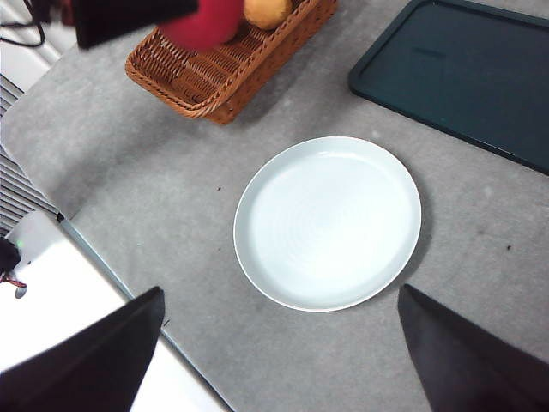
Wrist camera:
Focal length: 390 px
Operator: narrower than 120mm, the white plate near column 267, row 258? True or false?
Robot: False.
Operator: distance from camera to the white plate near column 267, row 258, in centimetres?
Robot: 39cm from the camera.
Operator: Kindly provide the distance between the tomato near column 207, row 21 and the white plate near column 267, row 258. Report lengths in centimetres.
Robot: It's about 22cm.
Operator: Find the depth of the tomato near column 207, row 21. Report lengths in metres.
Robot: 0.27m from the camera.
